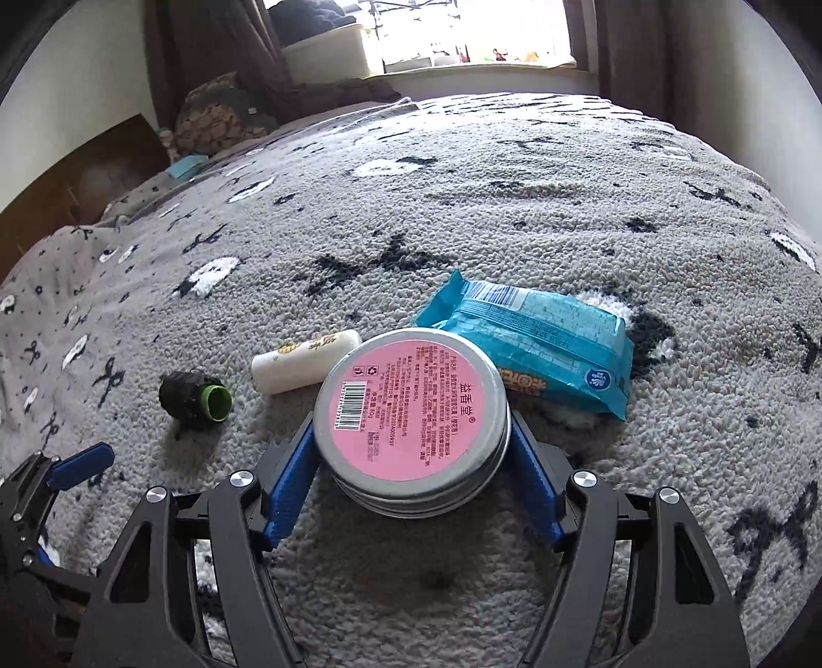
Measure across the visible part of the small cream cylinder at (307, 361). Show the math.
Real size ≈ 1.9 cm
Edges: (302, 342), (313, 383)
Apparent size = √((313 - 302)² + (383 - 342)²) = 42 px
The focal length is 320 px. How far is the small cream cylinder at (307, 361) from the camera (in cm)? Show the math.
Distance from the camera = focal length × real size / apparent size = 320 × 1.9 / 42 = 14.5 cm
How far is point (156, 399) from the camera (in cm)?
16.5
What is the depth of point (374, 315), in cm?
17.0
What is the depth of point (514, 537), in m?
0.087
